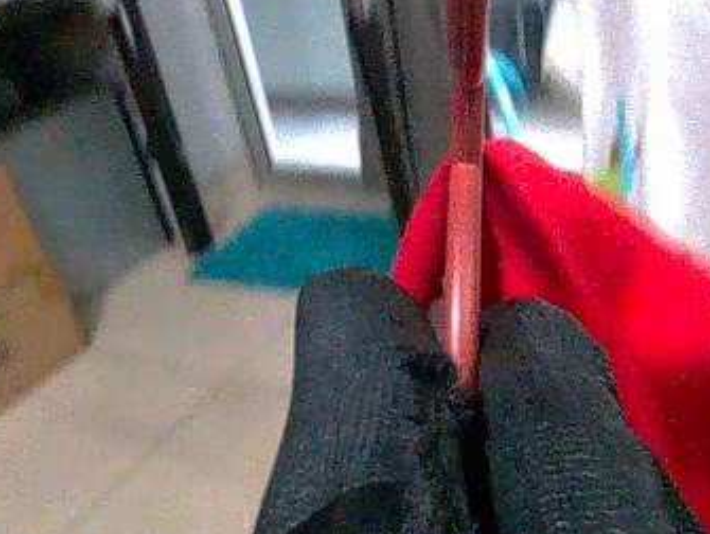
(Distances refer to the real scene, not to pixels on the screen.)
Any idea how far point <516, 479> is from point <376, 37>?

72.6 centimeters.

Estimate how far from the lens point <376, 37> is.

75.7 centimeters.

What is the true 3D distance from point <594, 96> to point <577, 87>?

2.9 centimeters.

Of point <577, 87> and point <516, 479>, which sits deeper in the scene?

Point <577, 87>.

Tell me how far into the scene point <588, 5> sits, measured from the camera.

73.6 centimeters.

